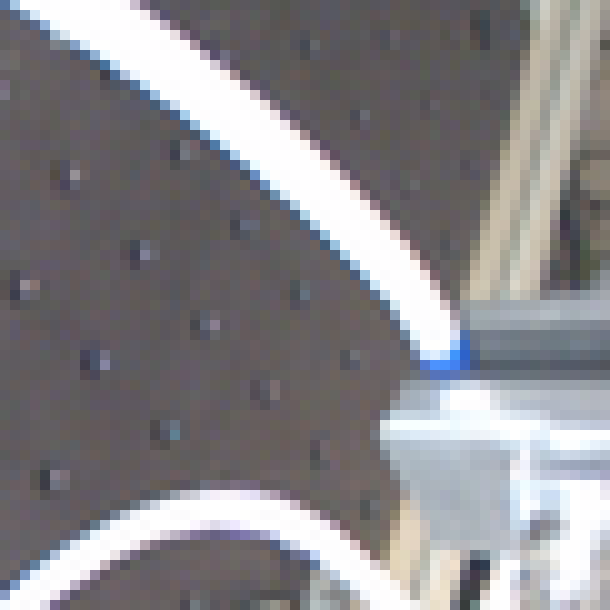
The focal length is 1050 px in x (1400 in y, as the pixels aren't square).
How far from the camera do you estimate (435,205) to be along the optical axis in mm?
343

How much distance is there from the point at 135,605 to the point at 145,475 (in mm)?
25

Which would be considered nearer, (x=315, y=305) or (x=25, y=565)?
(x=25, y=565)

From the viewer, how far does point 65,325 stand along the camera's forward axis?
9.73 inches

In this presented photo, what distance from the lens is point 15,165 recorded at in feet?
0.79

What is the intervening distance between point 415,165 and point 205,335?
9.5 centimetres

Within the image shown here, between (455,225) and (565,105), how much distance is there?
89 mm

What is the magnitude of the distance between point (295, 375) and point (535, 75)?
0.16 meters

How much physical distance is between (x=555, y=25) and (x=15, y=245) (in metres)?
0.26

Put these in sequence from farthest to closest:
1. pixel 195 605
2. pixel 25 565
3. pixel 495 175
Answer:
pixel 495 175 → pixel 195 605 → pixel 25 565

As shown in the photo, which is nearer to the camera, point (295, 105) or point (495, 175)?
point (295, 105)

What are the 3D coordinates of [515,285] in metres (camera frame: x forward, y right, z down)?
(0.374, 0.075, -0.006)

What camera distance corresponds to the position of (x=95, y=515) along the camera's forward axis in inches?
9.88

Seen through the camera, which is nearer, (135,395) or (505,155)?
(135,395)

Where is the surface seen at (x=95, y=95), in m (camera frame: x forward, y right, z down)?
(0.256, -0.052, -0.040)

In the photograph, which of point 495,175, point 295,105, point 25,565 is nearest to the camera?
point 25,565

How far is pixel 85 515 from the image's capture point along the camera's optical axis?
249mm

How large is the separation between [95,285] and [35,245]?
0.060 feet

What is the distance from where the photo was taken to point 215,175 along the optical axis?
281 millimetres

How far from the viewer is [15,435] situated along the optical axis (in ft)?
0.78

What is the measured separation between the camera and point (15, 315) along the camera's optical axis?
23.8cm

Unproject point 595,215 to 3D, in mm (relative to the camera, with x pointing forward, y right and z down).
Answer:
(1390, 393, -94)

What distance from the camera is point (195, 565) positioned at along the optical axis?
0.890 feet
